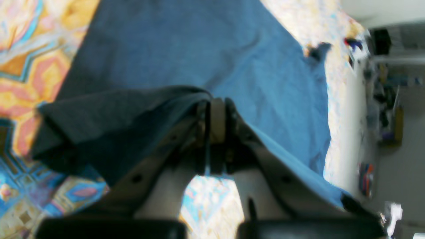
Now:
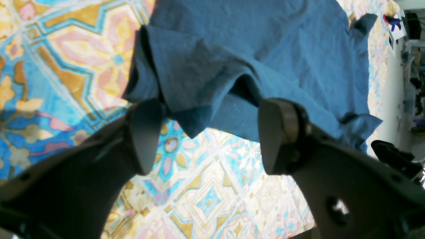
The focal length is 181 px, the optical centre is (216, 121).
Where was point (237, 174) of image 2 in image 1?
[191, 211]
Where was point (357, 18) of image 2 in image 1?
[314, 46]
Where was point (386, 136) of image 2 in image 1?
[351, 151]
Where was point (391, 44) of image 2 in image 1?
[352, 65]
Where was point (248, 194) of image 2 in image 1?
[205, 229]
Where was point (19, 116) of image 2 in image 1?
out of view
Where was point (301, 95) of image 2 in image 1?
[260, 121]
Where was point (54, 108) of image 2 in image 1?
out of view
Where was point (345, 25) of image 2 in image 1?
[300, 54]
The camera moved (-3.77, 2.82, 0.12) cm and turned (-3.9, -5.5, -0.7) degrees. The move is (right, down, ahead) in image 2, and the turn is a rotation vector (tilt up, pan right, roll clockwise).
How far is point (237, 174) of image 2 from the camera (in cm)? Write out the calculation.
In image 1: (191, 211)
Lens distortion: small
With the camera's turn undone = (191, 211) rotated by (3.9, 5.5, 0.7) degrees = (208, 195)
Shift in x = 208 − 237 = -29 px
Pixels from centre = 208 − 216 = -8 px
Depth = (focal length × move right − pixels from centre × move ahead) ÷ shift = (181 × (-3.77) − (-8) × 0.12) ÷ (-29) = (-682.37 − (-0.96)) ÷ (-29) = -681.41 ÷ (-29) = 23.5 cm
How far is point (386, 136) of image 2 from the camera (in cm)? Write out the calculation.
In image 1: (351, 151)
Lens distortion: small
With the camera's turn undone = (351, 151) rotated by (3.9, 5.5, 0.7) degrees = (378, 142)
Shift in x = 378 − 386 = -8 px, too small to triangulate
Estimated depth ≈ 80.1 cm
